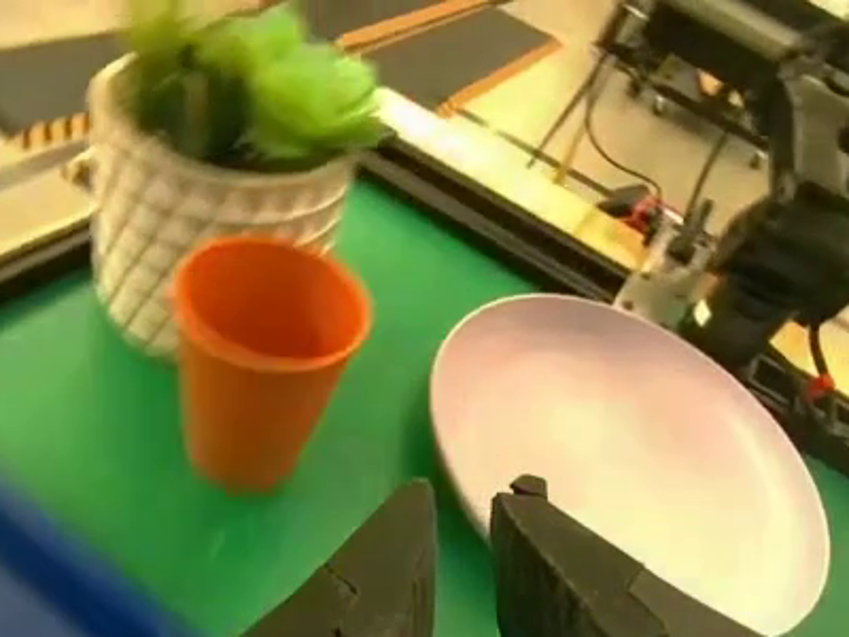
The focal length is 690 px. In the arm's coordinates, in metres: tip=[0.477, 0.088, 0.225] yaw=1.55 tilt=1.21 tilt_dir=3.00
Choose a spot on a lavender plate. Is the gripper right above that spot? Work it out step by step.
Lavender plate: pixel (629, 457)
Where the gripper would land: below the picture
Error right in the picture ≈ 0.200 m
Error up in the picture ≈ 0.229 m
Picture right, in the arm's axes = (cos(yaw), sin(yaw)) = (cos(1.55), sin(1.55)) = (0.021, 1.000)
Picture up, in the arm's axes = (-sin(yaw), cos(yaw)) = (-1.000, 0.021)
Move = error right × picture right + error up × picture up = 0.200 × (0.021, 1.000) + 0.229 × (-1.000, 0.021) = (-0.225, 0.205) m
New position = tip + move = (0.477, 0.088) + (-0.225, 0.205) = (0.252, 0.293) m
Length of the move = √((-0.225)² + 0.205²) = 0.304 m
Lined up (within 0.02 m)? 0.304 ≥ 0.02, so no
